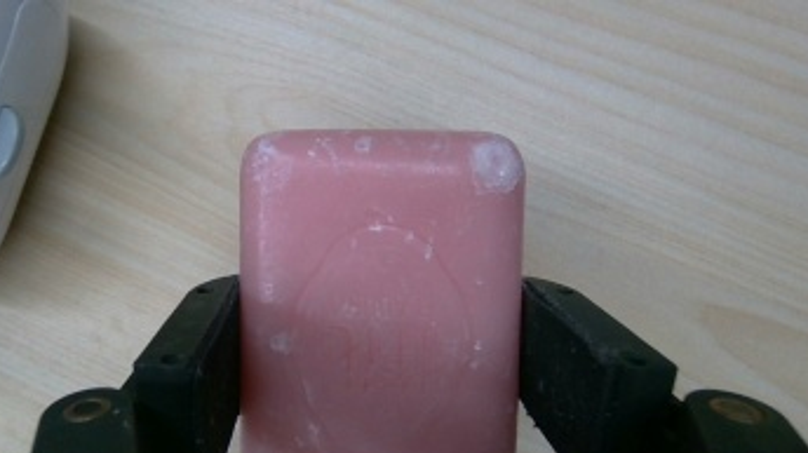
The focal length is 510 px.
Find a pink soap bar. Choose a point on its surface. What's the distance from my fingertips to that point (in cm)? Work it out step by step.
Where the fingertips would meet: at (375, 311), depth ≈ 11.2 cm
Pink soap bar: at (381, 210), depth ≈ 8.4 cm
Forward = object depth − fingertip depth = 8.4 − 11.2 = -2.8 cm
Right of the fingertips ≈ -0.1 cm
Down from the fingertips ≈ -1.8 cm
Total distance = √(forward² + right² + down²) = √((-2.8)² + (-0.1)² + (-1.8)²) = 3.3 cm
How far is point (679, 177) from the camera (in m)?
0.16
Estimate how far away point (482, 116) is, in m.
0.17
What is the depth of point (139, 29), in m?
0.18
